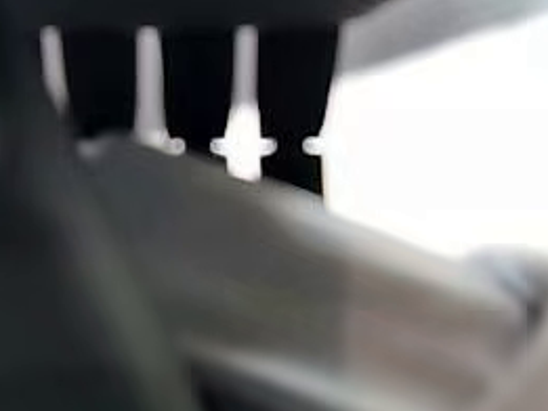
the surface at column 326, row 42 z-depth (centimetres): 10
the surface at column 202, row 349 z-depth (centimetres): 7
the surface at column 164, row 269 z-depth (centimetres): 7
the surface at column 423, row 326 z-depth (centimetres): 8
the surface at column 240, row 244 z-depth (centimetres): 8
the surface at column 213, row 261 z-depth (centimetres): 7
